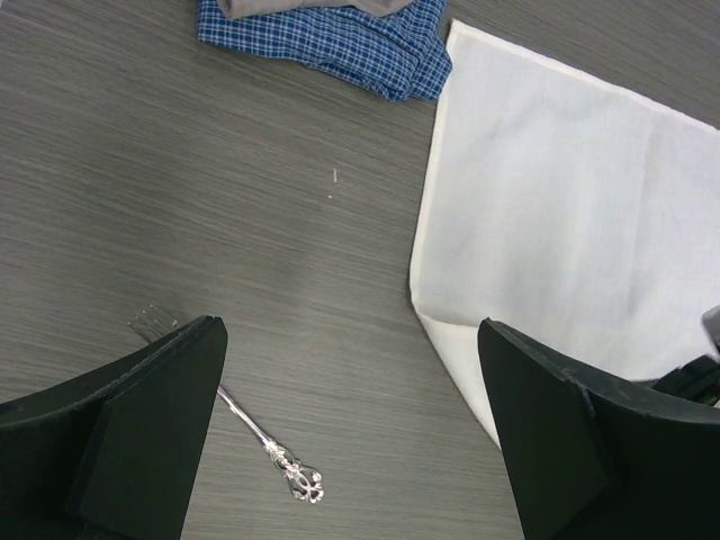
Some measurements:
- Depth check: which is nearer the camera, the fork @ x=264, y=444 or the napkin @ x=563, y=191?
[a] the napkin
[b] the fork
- b
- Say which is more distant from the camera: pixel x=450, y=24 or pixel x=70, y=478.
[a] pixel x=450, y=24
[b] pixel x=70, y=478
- a
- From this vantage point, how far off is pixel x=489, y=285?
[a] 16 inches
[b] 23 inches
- a
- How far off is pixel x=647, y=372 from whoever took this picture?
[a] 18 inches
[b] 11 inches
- a
